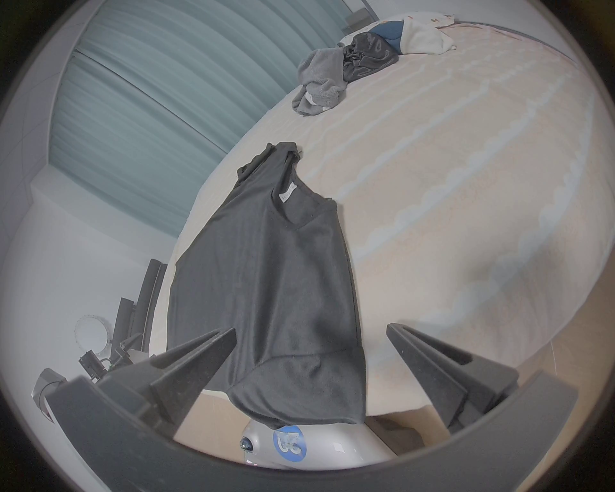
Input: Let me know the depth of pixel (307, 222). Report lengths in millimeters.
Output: 183 mm.
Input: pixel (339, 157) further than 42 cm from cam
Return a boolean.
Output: False
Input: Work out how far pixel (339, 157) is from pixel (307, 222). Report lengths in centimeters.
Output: 10.7 cm.
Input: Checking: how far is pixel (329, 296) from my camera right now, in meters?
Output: 0.131 m.
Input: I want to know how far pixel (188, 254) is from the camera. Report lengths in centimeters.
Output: 49.0 cm.
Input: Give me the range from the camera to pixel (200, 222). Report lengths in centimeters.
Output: 59.7 cm.
